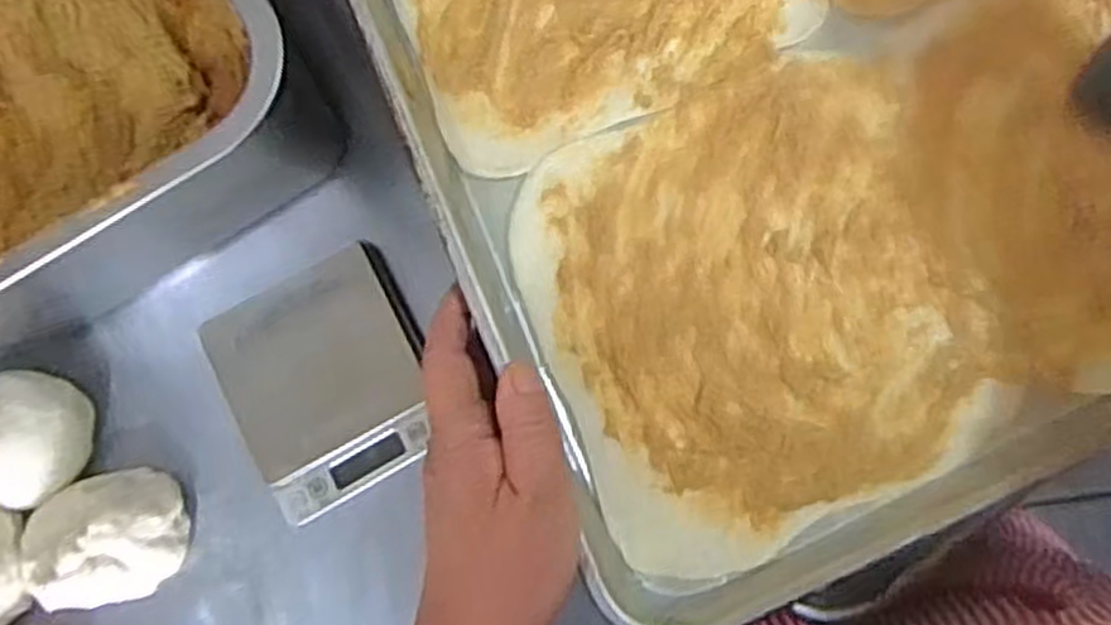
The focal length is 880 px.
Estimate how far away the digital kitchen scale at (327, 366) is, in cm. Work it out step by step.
Opposite edges: (275, 284), (378, 482)
Real size ≈ 12.5 cm
Apparent size = √((378 − 275)² + (482 − 284)²) = 223 px
Depth = focal length × real size / apparent size = 880 × 12.5 / 223 = 49.3 cm
